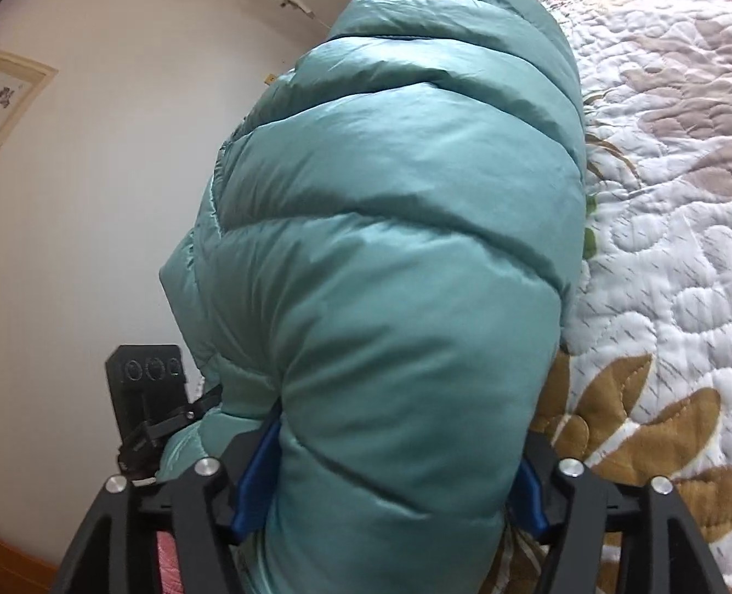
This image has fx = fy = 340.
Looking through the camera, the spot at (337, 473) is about seven centimetres away.
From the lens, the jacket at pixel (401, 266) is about seven centimetres away.
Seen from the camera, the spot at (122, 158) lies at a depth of one hundred centimetres.
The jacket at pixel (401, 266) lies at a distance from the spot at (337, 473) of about five centimetres.
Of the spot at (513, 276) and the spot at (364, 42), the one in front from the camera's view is the spot at (513, 276).
